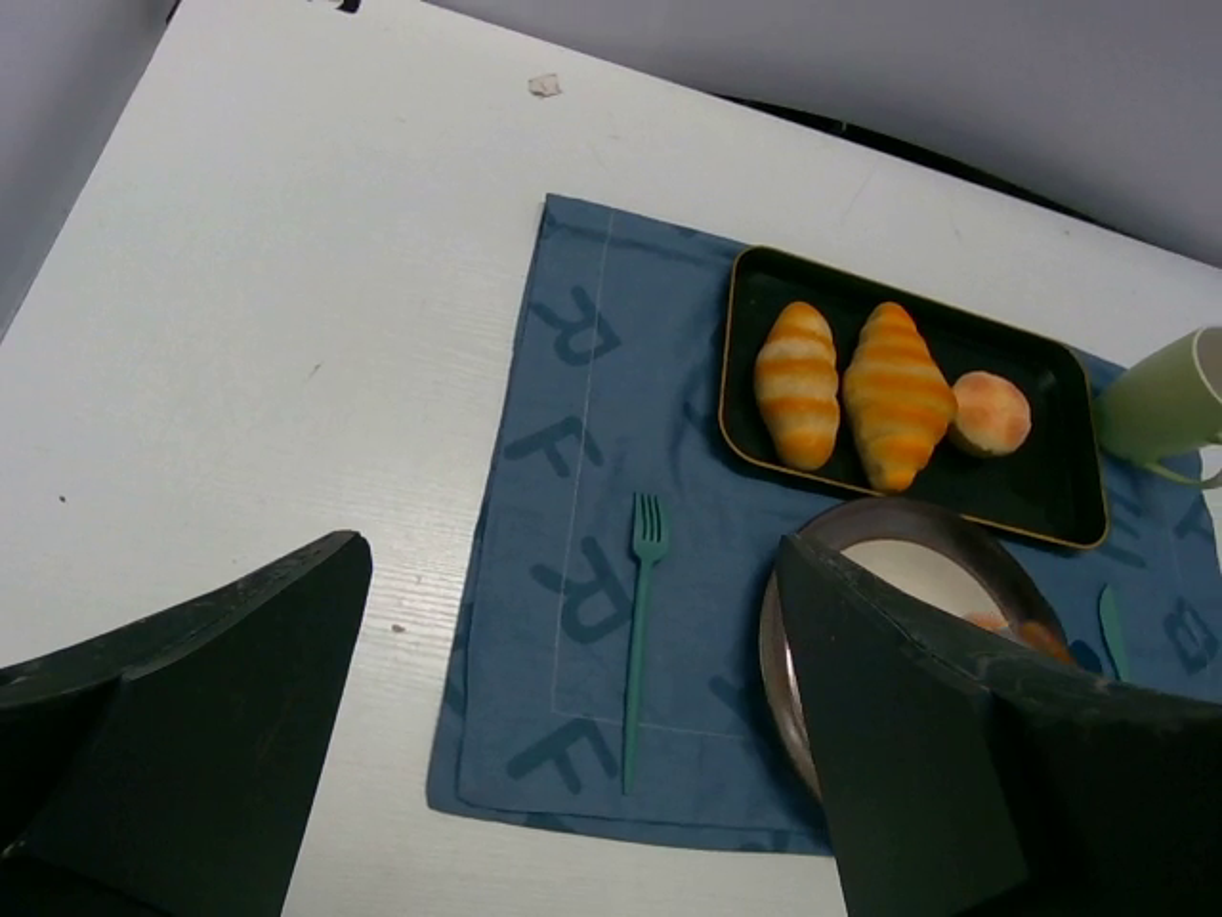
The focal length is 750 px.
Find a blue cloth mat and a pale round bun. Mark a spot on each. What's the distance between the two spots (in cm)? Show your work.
Blue cloth mat: pixel (573, 383), depth ≈ 49.8 cm
Pale round bun: pixel (990, 411), depth ≈ 53.7 cm
Gap across the image ≈ 29.9 cm
Depth gap = 53.7 − 49.8 = 3.9 cm
Distance = √(gap across the image² + depth gap²) = √(29.9² + 3.9²) = 30.2 cm
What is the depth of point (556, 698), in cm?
42.2
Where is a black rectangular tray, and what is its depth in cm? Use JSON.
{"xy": [1070, 516], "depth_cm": 56.2}
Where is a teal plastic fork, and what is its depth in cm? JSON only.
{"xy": [640, 631], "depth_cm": 44.6}
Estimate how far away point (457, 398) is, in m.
0.477
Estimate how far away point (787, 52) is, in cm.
62.9
